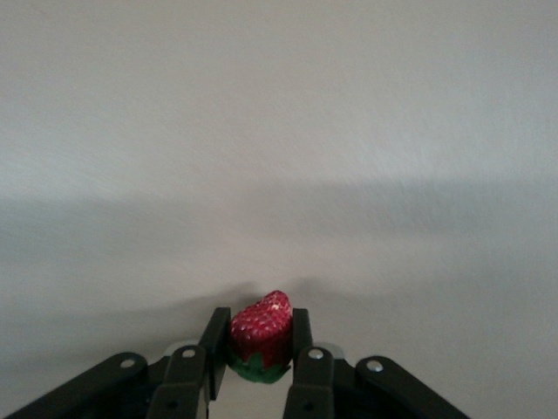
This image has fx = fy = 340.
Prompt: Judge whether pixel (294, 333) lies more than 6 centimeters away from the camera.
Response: Yes.

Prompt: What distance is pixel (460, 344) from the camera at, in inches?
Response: That's 7.6 inches.

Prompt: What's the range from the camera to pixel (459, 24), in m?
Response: About 0.181 meters from the camera.

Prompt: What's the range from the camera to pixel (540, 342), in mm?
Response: Pixel (540, 342) sits about 198 millimeters away.

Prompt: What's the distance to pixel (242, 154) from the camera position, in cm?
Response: Estimated at 17.3 centimeters.

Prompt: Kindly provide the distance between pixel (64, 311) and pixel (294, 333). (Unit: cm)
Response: About 11.9 centimeters apart.

